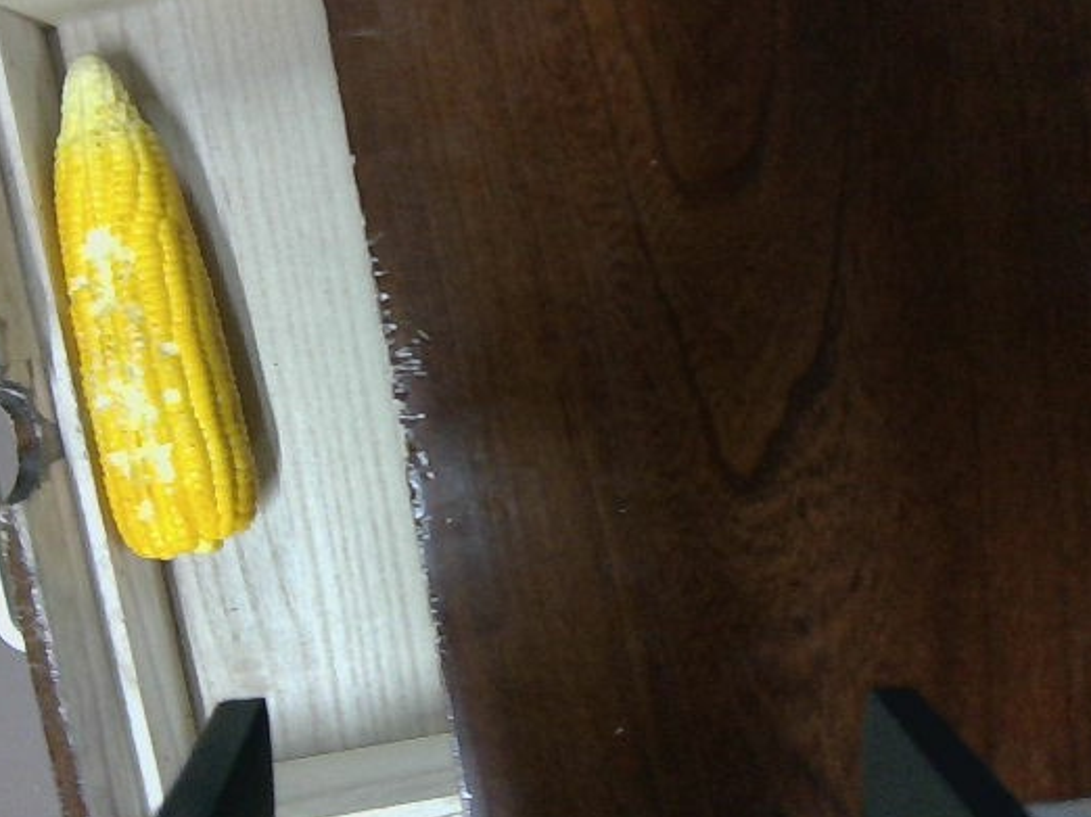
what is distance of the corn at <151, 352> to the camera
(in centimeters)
33.0 centimeters
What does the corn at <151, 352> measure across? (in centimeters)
4.8 centimeters
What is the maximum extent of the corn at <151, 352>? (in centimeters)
17.7 centimeters
